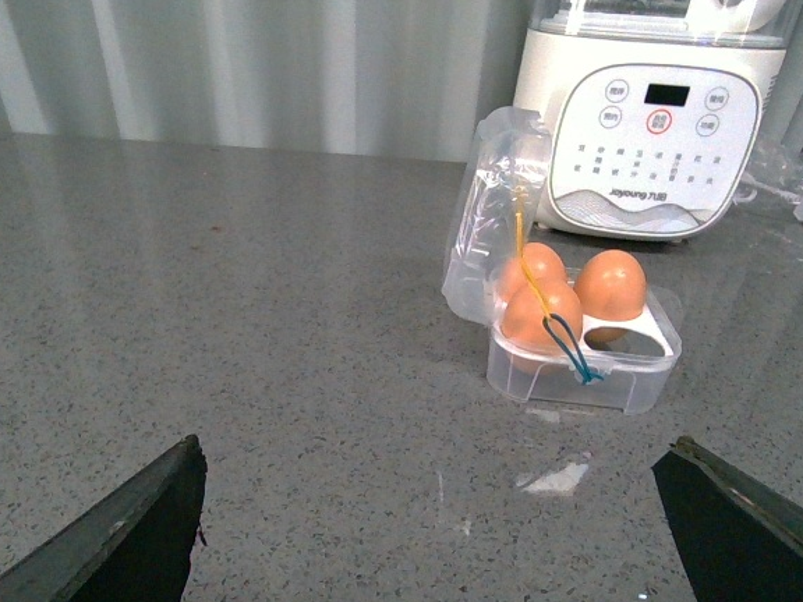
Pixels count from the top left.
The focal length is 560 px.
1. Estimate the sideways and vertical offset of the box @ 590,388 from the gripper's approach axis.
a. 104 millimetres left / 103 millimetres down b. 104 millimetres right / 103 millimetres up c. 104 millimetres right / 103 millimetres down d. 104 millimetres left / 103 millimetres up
c.
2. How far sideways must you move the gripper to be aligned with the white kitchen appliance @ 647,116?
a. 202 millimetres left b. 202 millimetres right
b.
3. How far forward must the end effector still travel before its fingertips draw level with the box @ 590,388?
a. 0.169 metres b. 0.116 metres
a.
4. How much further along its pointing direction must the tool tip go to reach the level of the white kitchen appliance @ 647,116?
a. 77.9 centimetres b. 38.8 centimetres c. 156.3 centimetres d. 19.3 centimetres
b.
